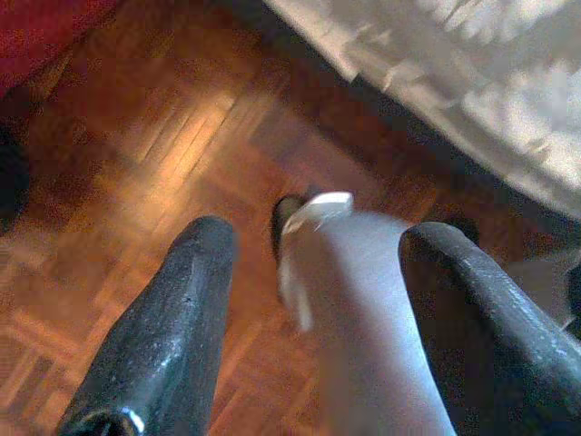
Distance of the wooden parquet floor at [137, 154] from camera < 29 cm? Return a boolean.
False

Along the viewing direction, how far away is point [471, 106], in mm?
341 mm

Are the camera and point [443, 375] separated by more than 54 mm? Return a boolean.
True

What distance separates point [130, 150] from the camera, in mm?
596 mm

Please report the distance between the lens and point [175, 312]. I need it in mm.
61 mm

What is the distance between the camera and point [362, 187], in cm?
62.5 cm

